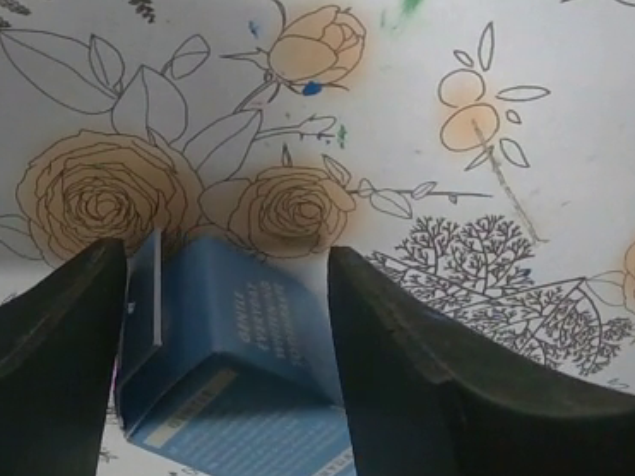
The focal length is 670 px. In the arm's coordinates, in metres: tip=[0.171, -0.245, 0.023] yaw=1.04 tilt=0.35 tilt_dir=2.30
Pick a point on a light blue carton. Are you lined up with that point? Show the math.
Light blue carton: at (226, 389)
Where the gripper would land: (223, 258)
Gap right in the image ≈ -0.003 m
Gap up in the image ≈ -0.006 m
Image right, in the arm's axes = (cos(yaw), sin(yaw)) = (cos(1.04), sin(1.04)) = (0.506, 0.862)
Image up, in the arm's axes = (-sin(yaw), cos(yaw)) = (-0.862, 0.506)
Move = gap right · image right + gap up · image up = -0.003 · (0.506, 0.862) + (-0.006) · (-0.862, 0.506) = (0.004, -0.006) m
New position = tip + move = (0.171, -0.245) + (0.004, -0.006) = (0.175, -0.251) m
Distance to move = √(0.004² + (-0.006)²) = 0.007 m
Lined up (within 0.02 m)? 0.007 < 0.02, so yes
